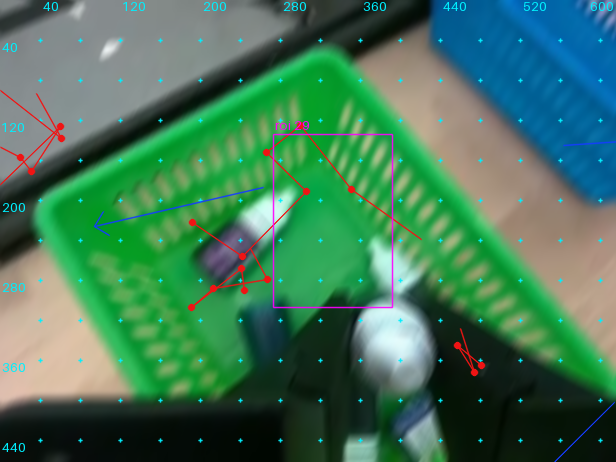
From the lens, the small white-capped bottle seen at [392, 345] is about 8.0 cm away.
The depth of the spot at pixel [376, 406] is 13.9 cm.
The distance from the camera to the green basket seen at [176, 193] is 15.3 cm.
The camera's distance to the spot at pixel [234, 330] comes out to 16.7 cm.
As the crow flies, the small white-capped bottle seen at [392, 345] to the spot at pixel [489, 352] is 1.8 cm.
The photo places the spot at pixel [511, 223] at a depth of 18.8 cm.
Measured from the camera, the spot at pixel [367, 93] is 14.3 cm away.
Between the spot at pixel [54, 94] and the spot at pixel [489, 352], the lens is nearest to the spot at pixel [489, 352].
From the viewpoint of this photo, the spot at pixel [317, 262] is 17.7 cm away.
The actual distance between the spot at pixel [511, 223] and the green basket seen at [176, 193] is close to 14.7 cm.
